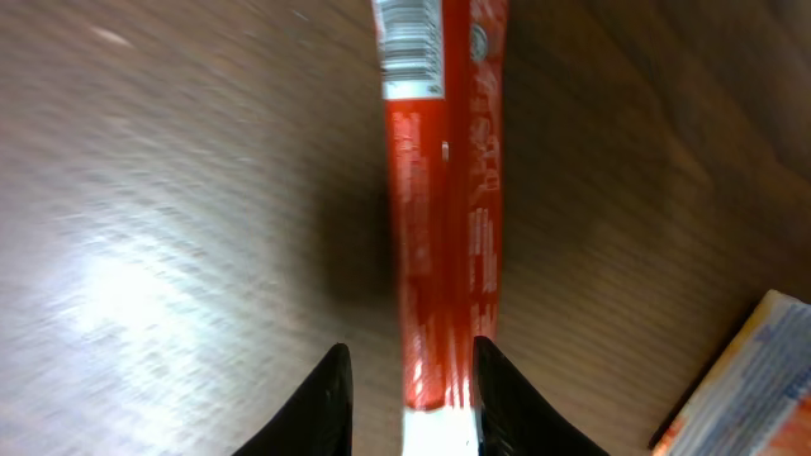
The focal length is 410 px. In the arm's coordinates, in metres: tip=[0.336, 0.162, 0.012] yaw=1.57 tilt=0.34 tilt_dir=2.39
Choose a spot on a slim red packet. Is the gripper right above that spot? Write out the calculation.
Slim red packet: at (440, 36)
Going straight down, the gripper lands at: (382, 333)
Offset right in the image ≈ 0.011 m
Offset up in the image ≈ 0.076 m
Image right, in the arm's axes = (cos(yaw), sin(yaw)) = (cos(1.57), sin(1.57)) = (0.001, 1.000)
Image up, in the arm's axes = (-sin(yaw), cos(yaw)) = (-1.000, 0.001)
Move = offset right × image right + offset up × image up = 0.011 × (0.001, 1.000) + 0.076 × (-1.000, 0.001) = (-0.076, 0.011) m
New position = tip + move = (0.336, 0.162) + (-0.076, 0.011) = (0.260, 0.173) m
Length of the move = √((-0.076)² + 0.011²) = 0.077 m
Lined up (within 0.02 m)? 0.077 ≥ 0.02, so no
